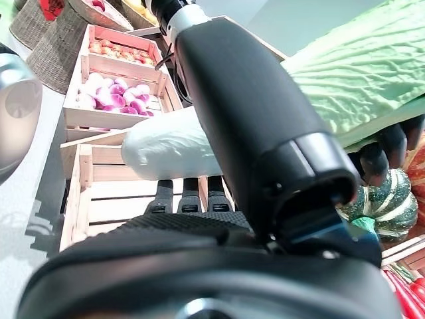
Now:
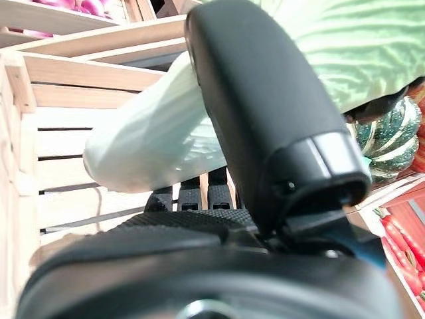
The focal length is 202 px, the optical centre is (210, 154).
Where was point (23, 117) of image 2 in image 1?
[82, 190]
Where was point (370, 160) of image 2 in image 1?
[373, 220]
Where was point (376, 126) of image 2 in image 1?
[368, 190]
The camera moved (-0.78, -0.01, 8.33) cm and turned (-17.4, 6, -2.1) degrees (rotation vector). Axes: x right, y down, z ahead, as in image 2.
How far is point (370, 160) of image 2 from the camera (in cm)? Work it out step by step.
In image 1: (373, 220)
Lens distortion: small
Without the rotation = (373, 220) rotated by (17.4, -6, 2.1) degrees = (333, 159)
Parallax in x = 333 - 370 = -37 px
Pixels from centre = 333 - 210 = 123 px
Depth = (focal length · move right - pixels from centre · move ahead) / parallax = (202 · (-0.78) - 123 · 8.33) / (-37) = (-157.56 - 1024.59) / (-37) = -1182.15 / (-37) = 32.0 cm
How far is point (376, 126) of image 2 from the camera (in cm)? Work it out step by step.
In image 1: (368, 190)
Lens distortion: small
Without the rotation = (368, 190) rotated by (17.4, -6, 2.1) degrees = (335, 133)
Parallax in x = 335 - 376 = -41 px
Pixels from centre = 335 - 210 = 125 px
Depth = (focal length · move right - pixels from centre · move ahead) / parallax = (202 · (-0.78) - 125 · 8.33) / (-41) = (-157.56 - 1041.25) / (-41) = -1198.81 / (-41) = 29.2 cm
